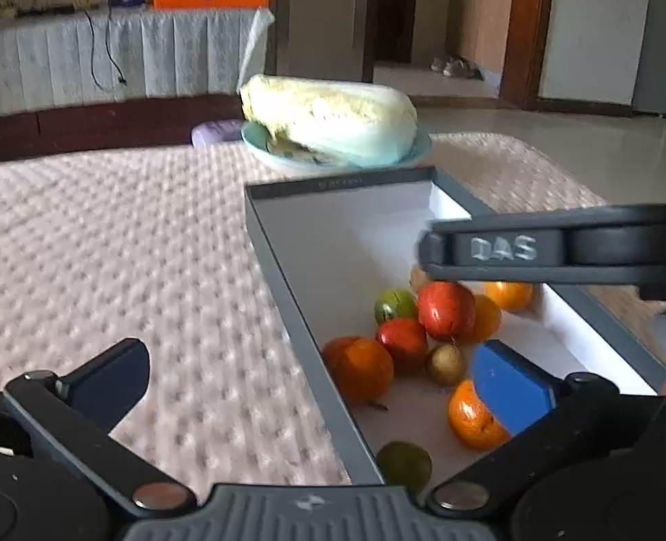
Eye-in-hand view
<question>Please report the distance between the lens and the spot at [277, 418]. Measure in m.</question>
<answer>About 0.262 metres from the camera.</answer>
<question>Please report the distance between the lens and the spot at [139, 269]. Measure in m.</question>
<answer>About 0.365 metres from the camera.</answer>
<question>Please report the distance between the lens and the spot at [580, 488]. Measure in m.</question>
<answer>About 0.059 metres from the camera.</answer>
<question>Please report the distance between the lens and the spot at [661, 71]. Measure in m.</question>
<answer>About 2.708 metres from the camera.</answer>
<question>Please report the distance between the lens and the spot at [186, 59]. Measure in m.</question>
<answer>About 1.617 metres from the camera.</answer>
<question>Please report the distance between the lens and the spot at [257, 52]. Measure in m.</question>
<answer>About 1.652 metres from the camera.</answer>
